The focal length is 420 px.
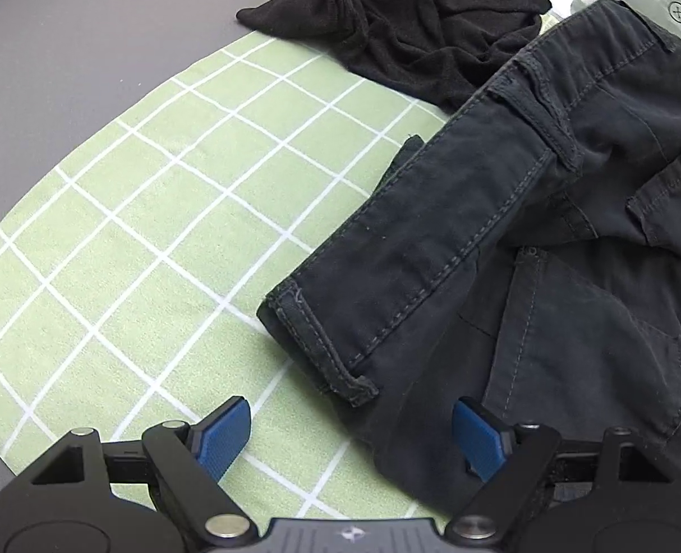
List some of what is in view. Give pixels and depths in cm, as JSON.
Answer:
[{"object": "green checked cloth", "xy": [127, 245], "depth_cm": 17.6}]

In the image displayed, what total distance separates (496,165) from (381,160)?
9.4 centimetres

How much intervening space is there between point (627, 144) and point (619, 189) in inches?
1.12

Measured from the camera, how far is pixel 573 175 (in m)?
0.164

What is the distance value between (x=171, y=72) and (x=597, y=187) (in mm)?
269

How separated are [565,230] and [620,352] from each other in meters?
0.072

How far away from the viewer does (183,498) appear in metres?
0.064

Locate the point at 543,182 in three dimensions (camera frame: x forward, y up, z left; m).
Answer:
(0.159, 0.041, -0.086)

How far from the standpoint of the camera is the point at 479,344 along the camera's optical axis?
0.586 ft

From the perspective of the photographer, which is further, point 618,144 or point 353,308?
point 618,144

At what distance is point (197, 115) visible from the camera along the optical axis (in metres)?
0.221

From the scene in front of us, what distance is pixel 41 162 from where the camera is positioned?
18.7 cm

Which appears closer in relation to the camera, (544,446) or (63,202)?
(544,446)

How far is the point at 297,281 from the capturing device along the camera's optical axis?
0.466 feet

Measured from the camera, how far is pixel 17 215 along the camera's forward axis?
0.556 ft

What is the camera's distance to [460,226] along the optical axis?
0.474ft

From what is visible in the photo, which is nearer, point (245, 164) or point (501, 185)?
point (501, 185)

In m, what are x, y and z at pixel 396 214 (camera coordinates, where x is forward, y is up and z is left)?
(0.144, 0.022, -0.019)
